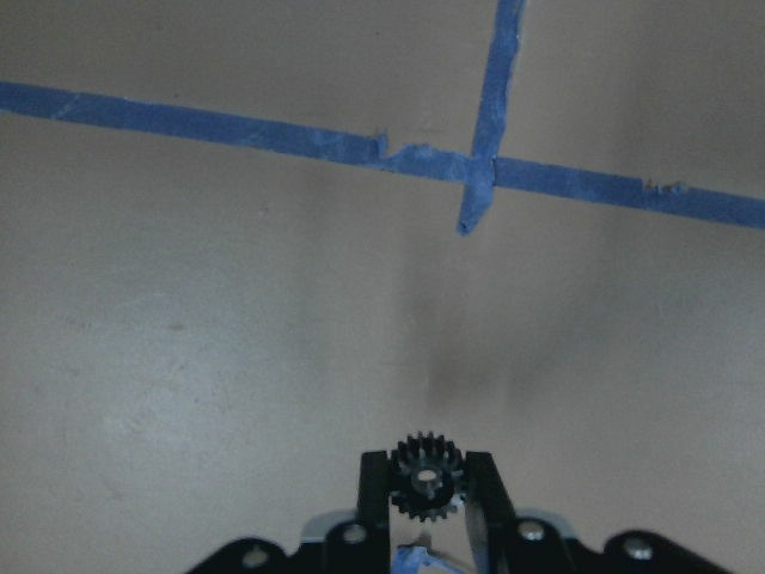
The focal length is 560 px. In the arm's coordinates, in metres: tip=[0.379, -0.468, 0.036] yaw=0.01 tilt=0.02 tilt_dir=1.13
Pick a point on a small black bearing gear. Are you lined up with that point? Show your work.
Small black bearing gear: at (426, 463)
Going straight down, the gripper lands at: (425, 487)
Gap right in the picture ≈ -0.001 m
Gap up in the picture ≈ 0.011 m
Picture right, in the arm's axes = (cos(yaw), sin(yaw)) = (cos(0.01), sin(0.01)) = (1.000, 0.010)
Picture up, in the arm's axes = (-sin(yaw), cos(yaw)) = (-0.010, 1.000)
Move = gap right · picture right + gap up · picture up = -0.001 · (1.000, 0.010) + 0.011 · (-0.010, 1.000) = (-0.001, 0.011) m
Goal = tip + move = (0.379, -0.468) + (-0.001, 0.011) = (0.378, -0.457) m
Length of the move = √((-0.001)² + 0.011²) = 0.011 m
Lined up (within 0.02 m)? 0.011 < 0.02, so yes
